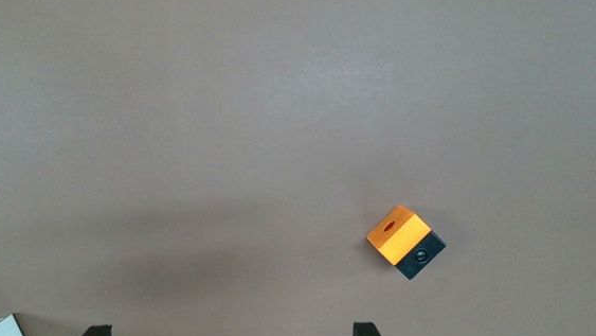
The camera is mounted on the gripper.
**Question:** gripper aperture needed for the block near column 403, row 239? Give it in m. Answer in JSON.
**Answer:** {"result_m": 0.089}

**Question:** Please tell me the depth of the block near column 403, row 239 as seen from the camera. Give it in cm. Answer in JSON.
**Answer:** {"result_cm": 56.5}

